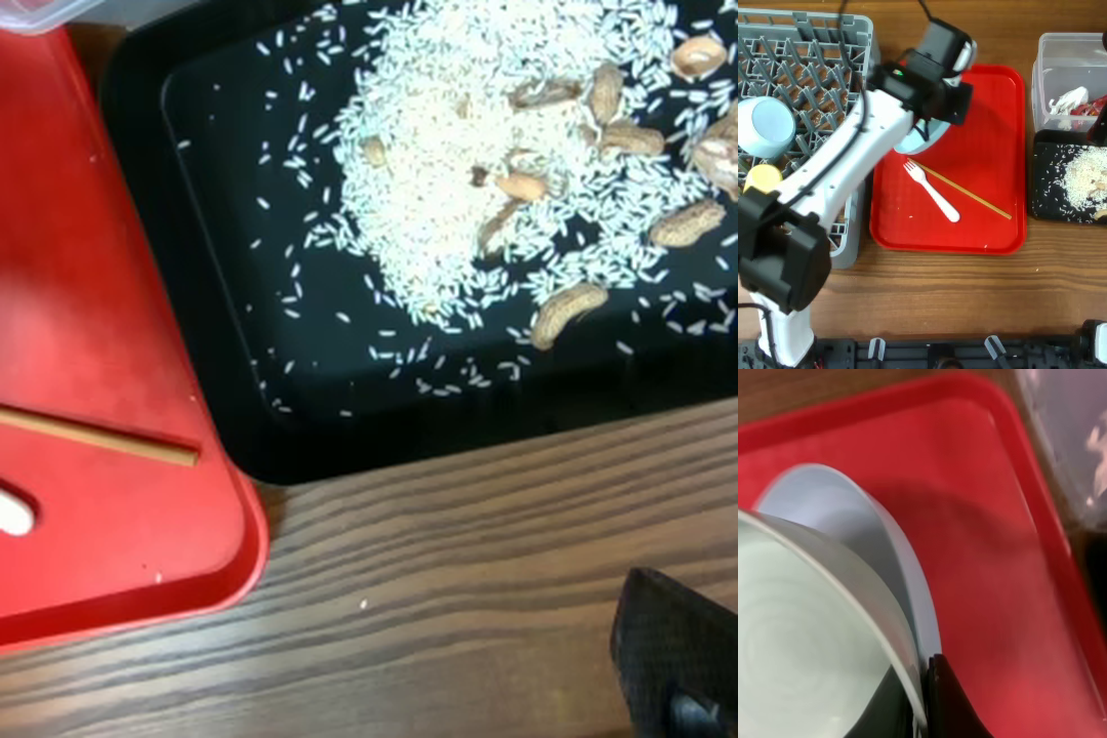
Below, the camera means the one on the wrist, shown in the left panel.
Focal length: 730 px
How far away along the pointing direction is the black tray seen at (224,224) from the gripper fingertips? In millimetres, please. 234 millimetres
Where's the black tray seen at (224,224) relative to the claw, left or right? Left
